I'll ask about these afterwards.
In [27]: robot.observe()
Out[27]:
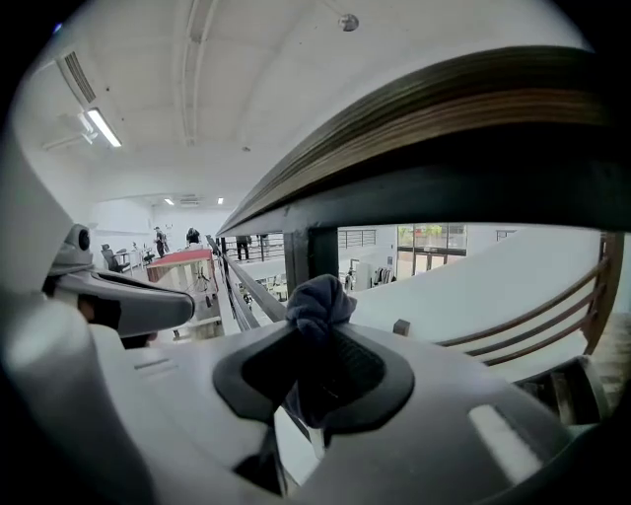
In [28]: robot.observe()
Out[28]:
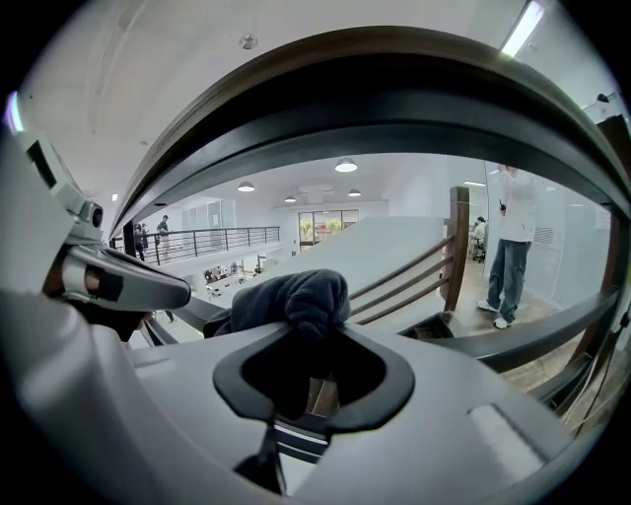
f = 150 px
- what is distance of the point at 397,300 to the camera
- approximately 4.7 feet
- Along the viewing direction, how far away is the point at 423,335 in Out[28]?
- approximately 3.7 feet
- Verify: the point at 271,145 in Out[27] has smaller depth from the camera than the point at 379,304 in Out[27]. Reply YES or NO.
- NO
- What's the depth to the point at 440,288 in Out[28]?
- approximately 4.3 feet
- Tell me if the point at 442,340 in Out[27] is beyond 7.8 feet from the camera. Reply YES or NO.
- NO
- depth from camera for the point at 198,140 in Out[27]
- approximately 8.9 feet
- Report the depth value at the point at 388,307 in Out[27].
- approximately 5.2 feet
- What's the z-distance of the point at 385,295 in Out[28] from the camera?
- approximately 4.8 feet
